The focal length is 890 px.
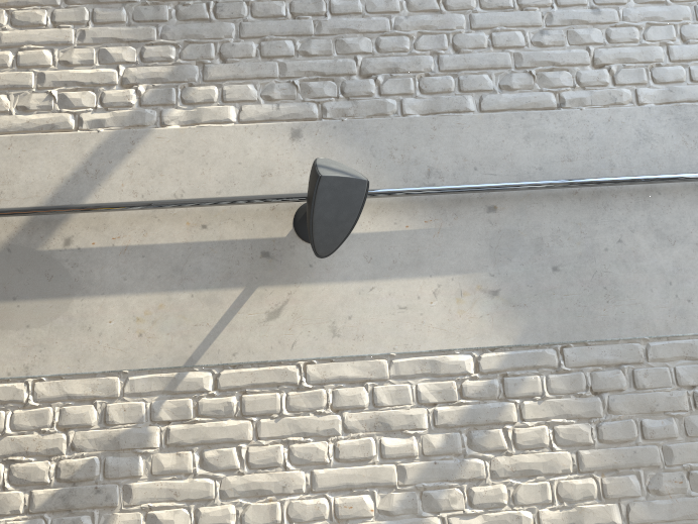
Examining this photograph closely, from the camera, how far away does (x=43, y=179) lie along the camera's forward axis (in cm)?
288

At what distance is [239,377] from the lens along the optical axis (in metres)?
2.79

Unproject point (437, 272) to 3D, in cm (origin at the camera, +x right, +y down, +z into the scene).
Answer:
(28, 3, 287)

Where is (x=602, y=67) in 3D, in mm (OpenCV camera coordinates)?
(887, -677, 3052)

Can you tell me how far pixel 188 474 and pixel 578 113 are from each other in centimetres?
171

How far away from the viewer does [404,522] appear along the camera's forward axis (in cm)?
273

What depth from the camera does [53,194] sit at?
2.87 metres

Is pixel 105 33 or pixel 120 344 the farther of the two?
pixel 105 33

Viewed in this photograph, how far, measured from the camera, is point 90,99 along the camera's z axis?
2.95m

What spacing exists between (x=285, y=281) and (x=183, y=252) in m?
0.34

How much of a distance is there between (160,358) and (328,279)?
22.3 inches

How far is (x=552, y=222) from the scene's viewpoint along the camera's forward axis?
9.58ft

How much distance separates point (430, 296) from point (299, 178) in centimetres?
57

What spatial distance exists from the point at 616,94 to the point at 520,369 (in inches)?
39.4

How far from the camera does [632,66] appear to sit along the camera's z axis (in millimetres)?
3046

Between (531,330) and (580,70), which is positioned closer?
(531,330)

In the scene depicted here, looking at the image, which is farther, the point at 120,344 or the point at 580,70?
the point at 580,70

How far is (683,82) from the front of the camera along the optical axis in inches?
120

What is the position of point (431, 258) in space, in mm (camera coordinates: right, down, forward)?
(264, -11, 2881)

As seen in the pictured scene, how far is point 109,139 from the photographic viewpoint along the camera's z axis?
2918 mm

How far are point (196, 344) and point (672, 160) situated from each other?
66.1 inches
